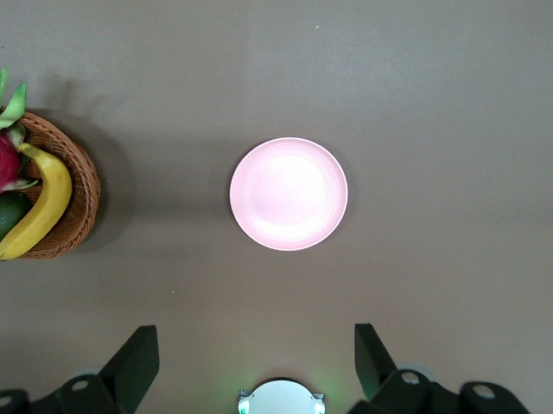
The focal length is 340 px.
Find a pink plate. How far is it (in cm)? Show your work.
Pixel: (289, 185)
Edge pixels: (248, 153), (329, 234)
Size in pixels = sqrt((329 - 248)^2 + (234 - 153)^2) = 115 px
Actual size ≈ 19.2 cm
Depth = focal length * actual size / size in pixels = 340 * 19.2 / 115 = 56.8 cm
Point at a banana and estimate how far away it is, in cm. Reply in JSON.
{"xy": [53, 202], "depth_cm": 52.4}
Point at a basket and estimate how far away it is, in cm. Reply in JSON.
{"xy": [75, 223], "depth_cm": 55.4}
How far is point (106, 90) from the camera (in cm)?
52.6
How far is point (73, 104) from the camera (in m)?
0.53
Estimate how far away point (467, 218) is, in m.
0.58
